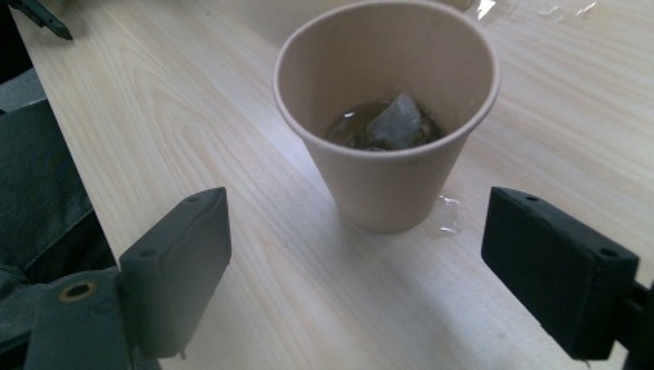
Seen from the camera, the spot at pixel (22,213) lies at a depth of 34.2 centimeters.
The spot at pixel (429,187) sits 12.2 centimeters from the camera.
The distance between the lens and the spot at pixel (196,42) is 27.9 centimeters.
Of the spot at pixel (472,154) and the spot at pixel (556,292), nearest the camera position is the spot at pixel (556,292).
